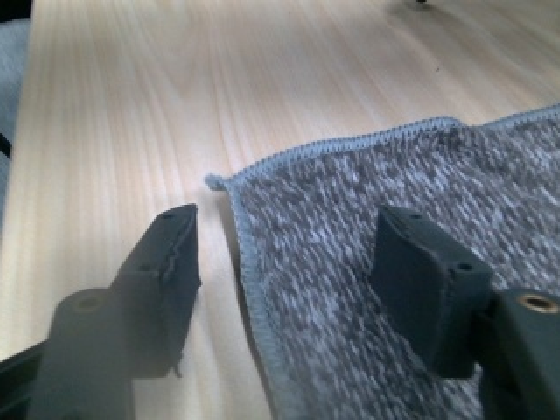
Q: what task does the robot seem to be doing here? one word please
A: folding
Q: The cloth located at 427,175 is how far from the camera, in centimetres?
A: 12.9
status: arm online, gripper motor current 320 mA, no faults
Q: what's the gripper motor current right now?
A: 320 mA
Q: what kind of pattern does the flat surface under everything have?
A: light wood grain
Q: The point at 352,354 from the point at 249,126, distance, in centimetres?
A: 9.2
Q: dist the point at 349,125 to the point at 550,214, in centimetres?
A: 7.1
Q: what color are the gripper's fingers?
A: the gripper's fingers are dark grey, almost black.
